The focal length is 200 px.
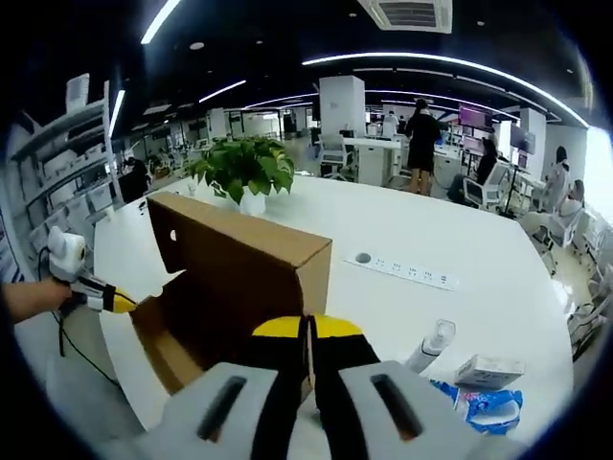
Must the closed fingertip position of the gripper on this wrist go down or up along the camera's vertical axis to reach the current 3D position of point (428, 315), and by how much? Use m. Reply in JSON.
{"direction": "down", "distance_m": 0.117}

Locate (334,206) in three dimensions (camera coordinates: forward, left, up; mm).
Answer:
(773, -106, 77)

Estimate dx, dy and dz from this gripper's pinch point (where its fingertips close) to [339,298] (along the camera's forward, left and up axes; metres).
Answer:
(0.253, -0.053, -0.088)

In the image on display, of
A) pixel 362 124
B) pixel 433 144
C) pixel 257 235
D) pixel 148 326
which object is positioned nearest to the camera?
pixel 257 235

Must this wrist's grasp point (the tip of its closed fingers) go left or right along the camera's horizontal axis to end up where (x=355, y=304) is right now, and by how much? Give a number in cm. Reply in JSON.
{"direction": "right", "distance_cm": 8.3}

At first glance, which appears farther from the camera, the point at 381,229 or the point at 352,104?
the point at 352,104

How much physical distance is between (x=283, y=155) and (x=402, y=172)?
2563 millimetres

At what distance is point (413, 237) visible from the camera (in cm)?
55.4

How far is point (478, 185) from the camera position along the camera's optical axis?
1661mm

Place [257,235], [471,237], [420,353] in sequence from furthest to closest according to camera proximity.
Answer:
[471,237]
[420,353]
[257,235]

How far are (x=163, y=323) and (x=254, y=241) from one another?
35.4 centimetres

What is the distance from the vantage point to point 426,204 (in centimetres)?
76.0

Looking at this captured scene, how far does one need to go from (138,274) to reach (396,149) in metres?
3.23

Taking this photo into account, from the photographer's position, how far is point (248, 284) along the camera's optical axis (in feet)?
0.62

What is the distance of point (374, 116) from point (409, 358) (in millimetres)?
6892

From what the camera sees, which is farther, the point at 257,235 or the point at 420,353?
the point at 420,353

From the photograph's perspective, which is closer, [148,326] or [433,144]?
[148,326]

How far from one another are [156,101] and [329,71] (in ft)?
15.94

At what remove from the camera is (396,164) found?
10.317 feet

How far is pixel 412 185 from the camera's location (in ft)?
7.99

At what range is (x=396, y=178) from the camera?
3126 millimetres

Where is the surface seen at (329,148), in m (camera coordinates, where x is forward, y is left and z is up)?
(3.234, -0.366, 1.333)

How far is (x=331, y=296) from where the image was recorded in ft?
1.27

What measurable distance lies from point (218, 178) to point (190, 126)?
22.215ft

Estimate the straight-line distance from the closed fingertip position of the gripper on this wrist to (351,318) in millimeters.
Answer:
245

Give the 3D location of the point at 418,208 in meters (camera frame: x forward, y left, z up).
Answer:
(0.727, -0.448, 0.073)

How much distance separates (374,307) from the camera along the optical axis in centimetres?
35.3
